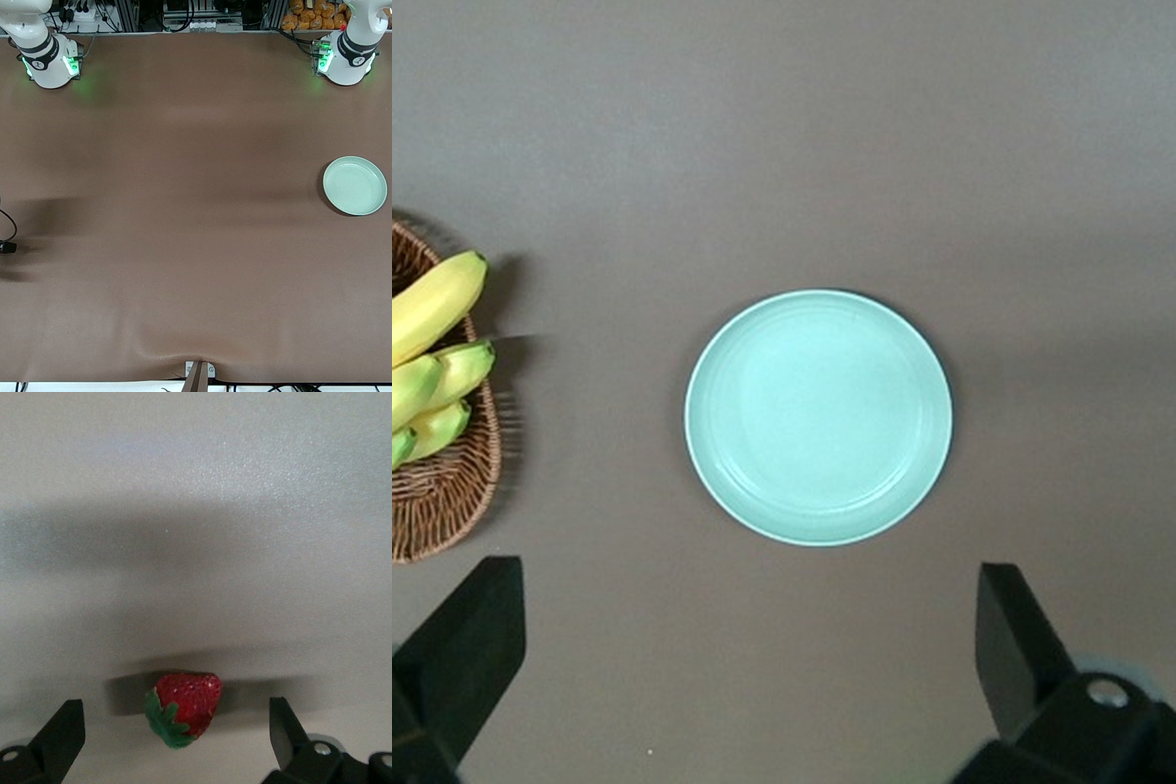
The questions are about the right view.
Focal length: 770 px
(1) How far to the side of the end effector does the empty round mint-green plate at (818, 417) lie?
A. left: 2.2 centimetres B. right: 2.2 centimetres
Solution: B
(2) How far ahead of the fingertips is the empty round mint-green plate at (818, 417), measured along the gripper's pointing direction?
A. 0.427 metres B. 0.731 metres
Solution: A
